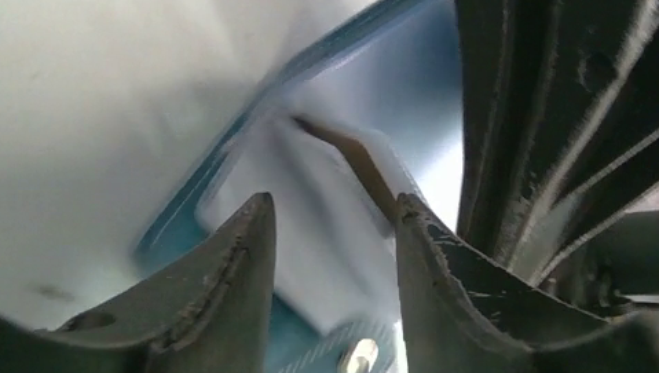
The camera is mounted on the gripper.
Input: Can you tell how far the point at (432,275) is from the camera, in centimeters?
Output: Approx. 9.4 cm
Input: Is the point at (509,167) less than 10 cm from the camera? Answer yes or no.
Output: No
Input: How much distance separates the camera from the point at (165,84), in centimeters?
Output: Approx. 15.8 cm
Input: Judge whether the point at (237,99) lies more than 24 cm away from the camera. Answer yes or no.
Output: No
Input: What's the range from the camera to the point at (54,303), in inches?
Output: Approx. 5.1 in
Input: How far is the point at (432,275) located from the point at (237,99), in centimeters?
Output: Approx. 10.4 cm
